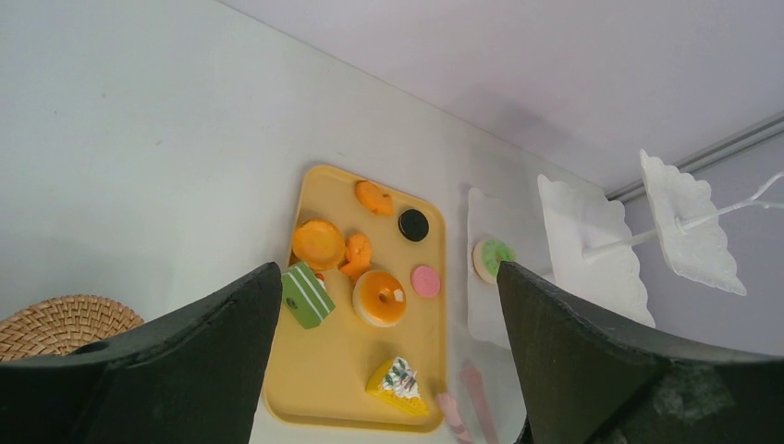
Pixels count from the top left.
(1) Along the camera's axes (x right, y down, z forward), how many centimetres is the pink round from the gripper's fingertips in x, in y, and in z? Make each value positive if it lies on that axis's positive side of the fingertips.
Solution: (4.5, 6.2, 39.3)
